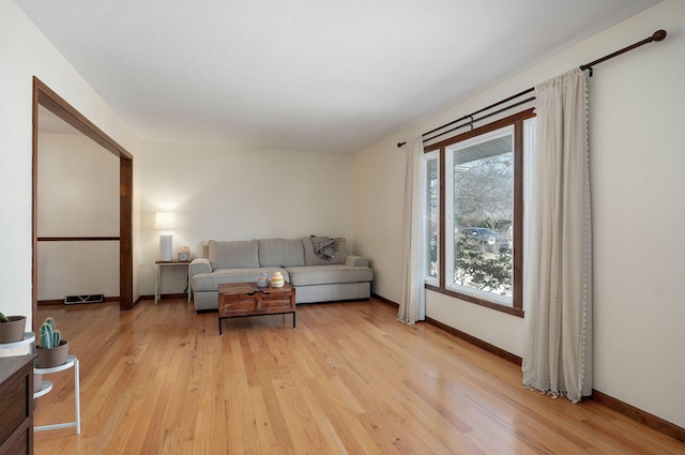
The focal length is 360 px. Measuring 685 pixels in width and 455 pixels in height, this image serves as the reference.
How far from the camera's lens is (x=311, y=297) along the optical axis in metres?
5.35

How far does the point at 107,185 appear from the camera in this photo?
5.49m

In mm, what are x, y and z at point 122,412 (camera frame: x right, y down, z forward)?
(-1358, 1143, 2244)

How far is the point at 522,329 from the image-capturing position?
3002 millimetres

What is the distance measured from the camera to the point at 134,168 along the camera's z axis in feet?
17.1

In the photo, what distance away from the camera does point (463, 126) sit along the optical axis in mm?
3752

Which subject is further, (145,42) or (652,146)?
(145,42)

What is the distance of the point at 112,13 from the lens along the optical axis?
7.27 ft

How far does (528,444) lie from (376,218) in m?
4.06

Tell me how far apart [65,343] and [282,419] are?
4.31 ft

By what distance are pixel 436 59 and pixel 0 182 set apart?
2955 mm

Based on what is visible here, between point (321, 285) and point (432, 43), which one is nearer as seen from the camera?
point (432, 43)

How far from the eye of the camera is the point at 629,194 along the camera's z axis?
7.39 feet

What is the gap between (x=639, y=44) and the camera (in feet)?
7.02

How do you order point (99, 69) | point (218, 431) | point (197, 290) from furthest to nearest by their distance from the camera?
point (197, 290)
point (99, 69)
point (218, 431)

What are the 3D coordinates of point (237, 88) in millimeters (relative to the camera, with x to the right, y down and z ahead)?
(-991, -1308, 3416)

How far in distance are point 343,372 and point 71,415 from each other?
5.86 feet

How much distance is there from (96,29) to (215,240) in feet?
12.7

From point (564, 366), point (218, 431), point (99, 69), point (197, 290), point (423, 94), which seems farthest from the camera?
point (197, 290)

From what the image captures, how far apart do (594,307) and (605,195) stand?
75 cm

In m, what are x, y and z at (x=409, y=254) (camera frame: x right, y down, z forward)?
(0.81, 0.33, 4.43)

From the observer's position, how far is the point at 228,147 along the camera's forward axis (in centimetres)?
604

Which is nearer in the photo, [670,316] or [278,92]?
[670,316]
